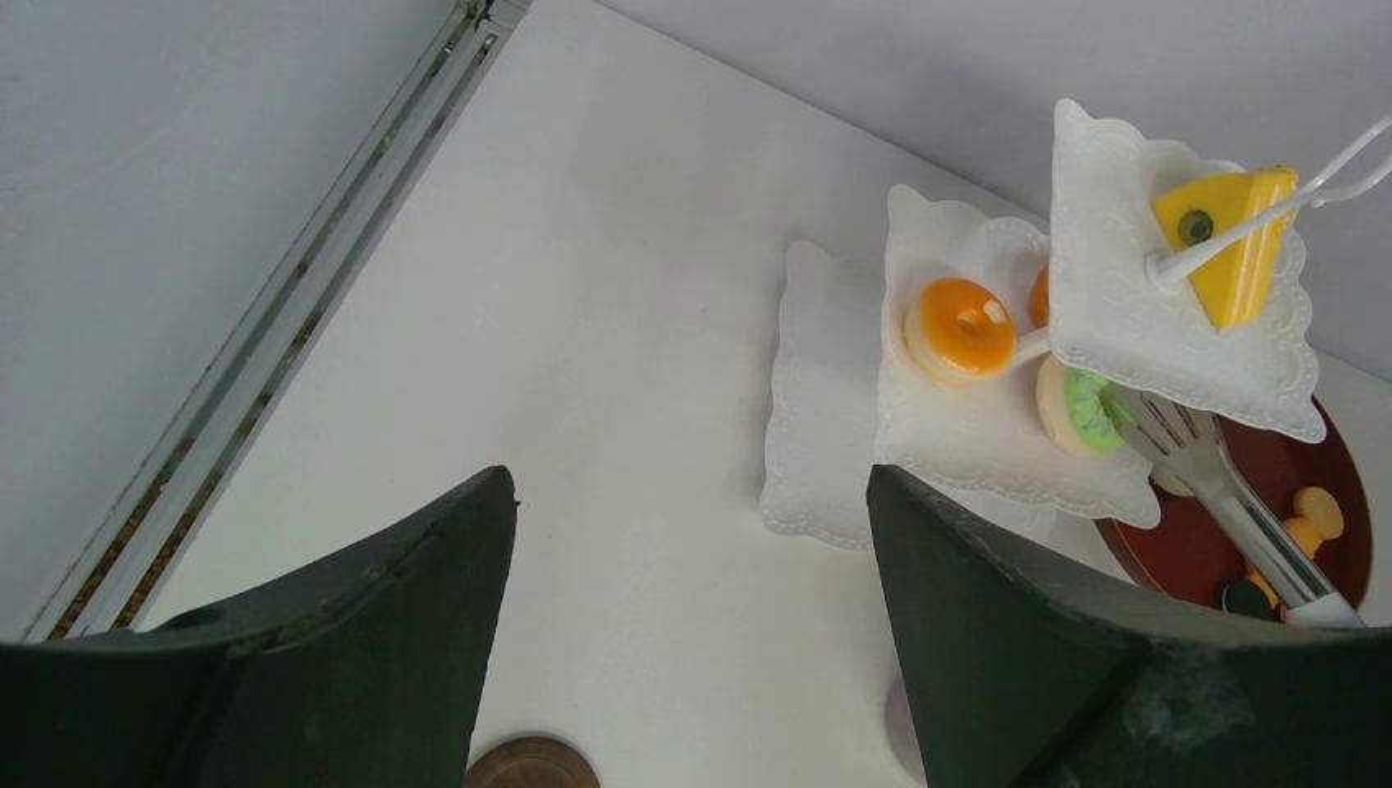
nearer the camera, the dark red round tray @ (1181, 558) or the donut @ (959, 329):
donut
